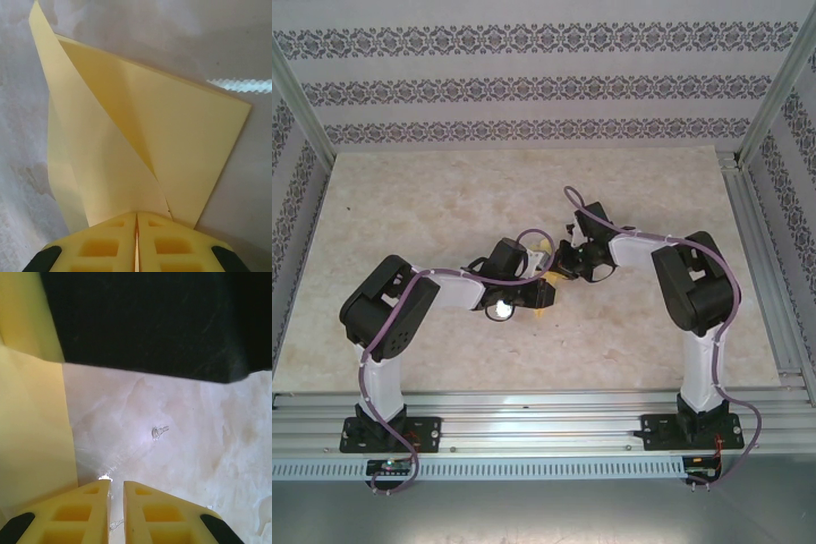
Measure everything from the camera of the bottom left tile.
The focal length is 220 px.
I'm teleoperating. How do I nudge the gripper in its own frame to get to the close-up paper at pixel (x=6, y=431)?
A) right: 3.8 centimetres / up: 3.2 centimetres / back: 0.5 centimetres B) left: 3.8 centimetres / down: 3.2 centimetres / back: 0.5 centimetres C) right: 3.8 centimetres / down: 3.2 centimetres / back: 0.5 centimetres D) left: 3.8 centimetres / up: 3.2 centimetres / back: 0.5 centimetres
D
